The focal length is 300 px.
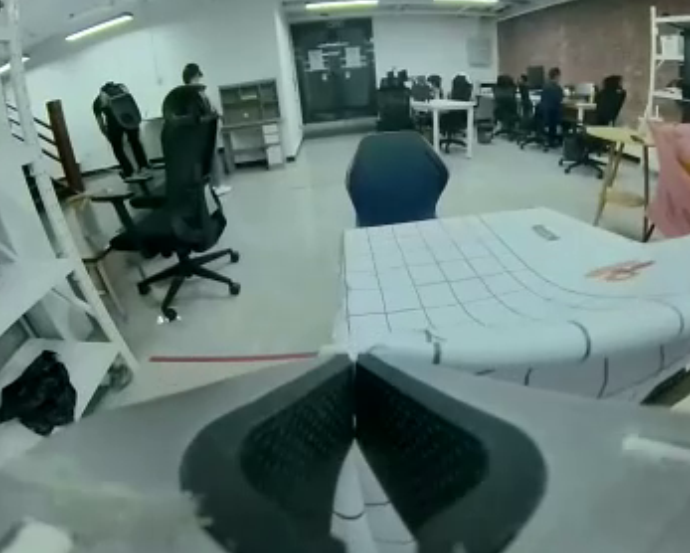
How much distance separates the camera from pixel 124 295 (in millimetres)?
1727

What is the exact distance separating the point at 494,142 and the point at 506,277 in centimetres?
482.1

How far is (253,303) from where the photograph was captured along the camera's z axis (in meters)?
1.674

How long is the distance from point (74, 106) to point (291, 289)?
16.452ft

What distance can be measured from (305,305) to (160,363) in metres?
0.782

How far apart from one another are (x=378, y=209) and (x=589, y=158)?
12.183 feet

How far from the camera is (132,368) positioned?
1.260 meters

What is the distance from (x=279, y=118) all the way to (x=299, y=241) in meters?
2.471

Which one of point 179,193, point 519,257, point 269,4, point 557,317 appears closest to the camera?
point 557,317

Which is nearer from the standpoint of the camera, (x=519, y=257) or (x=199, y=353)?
(x=519, y=257)

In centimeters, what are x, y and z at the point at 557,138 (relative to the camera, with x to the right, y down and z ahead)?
(330.0, -194.3, 366.3)

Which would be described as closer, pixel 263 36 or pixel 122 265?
pixel 122 265

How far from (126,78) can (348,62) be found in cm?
364.0

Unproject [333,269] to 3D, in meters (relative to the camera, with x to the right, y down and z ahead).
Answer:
(-0.074, -0.041, 1.884)

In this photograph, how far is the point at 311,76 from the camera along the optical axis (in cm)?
426.4

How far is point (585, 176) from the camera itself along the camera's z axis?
2.938m

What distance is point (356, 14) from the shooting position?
12.298 feet

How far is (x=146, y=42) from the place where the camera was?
117.30 inches

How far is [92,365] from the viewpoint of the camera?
1.073m

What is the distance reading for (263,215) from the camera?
8.492 feet

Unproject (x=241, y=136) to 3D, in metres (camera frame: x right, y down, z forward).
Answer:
(-1.534, -1.987, 3.886)

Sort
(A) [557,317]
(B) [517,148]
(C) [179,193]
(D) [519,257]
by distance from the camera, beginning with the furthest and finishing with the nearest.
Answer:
(B) [517,148] → (C) [179,193] → (D) [519,257] → (A) [557,317]

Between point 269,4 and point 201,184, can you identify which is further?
point 269,4
